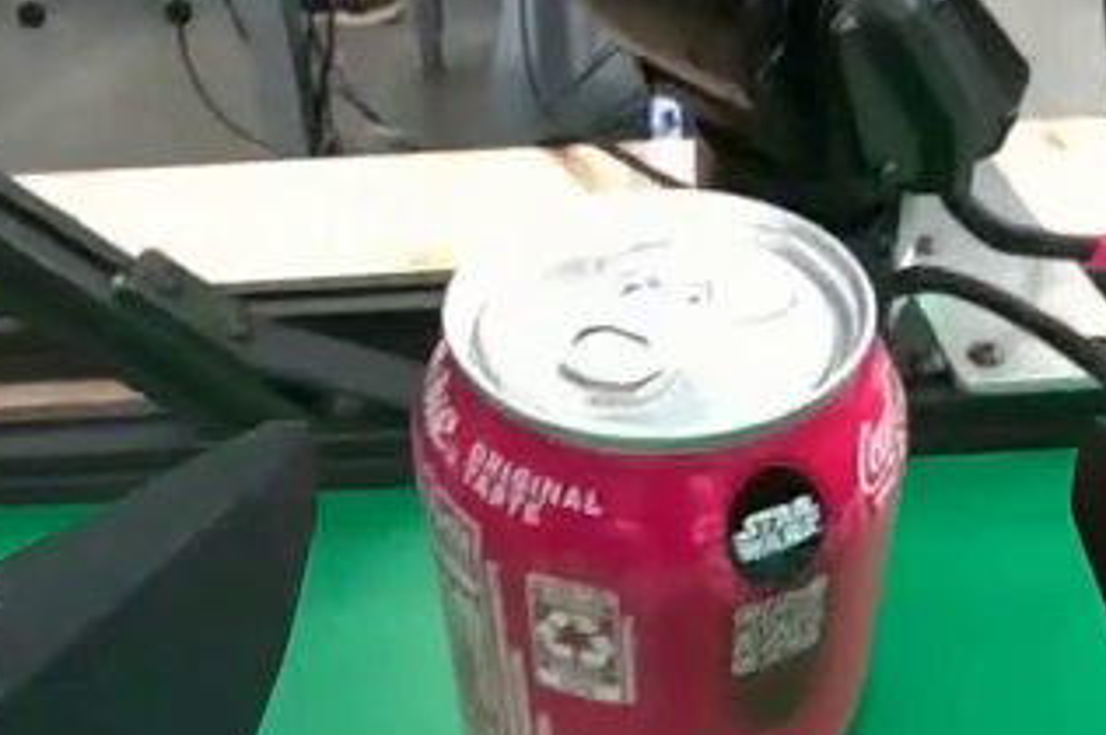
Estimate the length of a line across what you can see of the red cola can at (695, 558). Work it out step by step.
Actual span ≈ 5.4 cm
Endpoints: (435, 558), (883, 558)
Span in the image = 883 - 435 = 448 px
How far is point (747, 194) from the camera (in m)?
0.27
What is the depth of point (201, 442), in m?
0.28
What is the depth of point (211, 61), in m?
2.57
